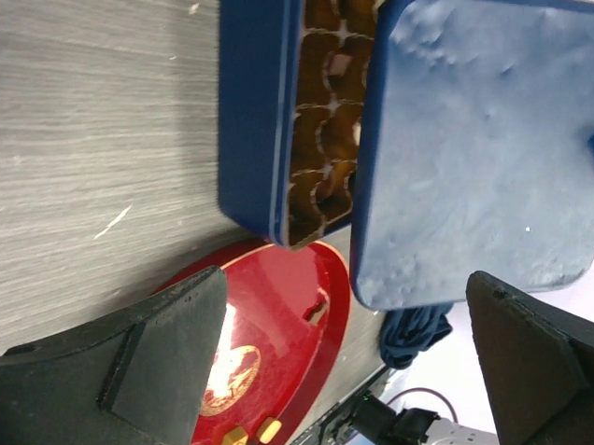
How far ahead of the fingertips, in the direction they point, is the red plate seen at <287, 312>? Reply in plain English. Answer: Roughly 4.3 inches.
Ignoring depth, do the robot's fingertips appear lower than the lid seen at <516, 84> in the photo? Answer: Yes.
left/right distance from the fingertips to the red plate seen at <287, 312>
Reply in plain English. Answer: Probably 2.4 inches to the left.
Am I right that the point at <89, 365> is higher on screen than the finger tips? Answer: No.
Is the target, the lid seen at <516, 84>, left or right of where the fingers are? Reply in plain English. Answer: Going by the photo, right.
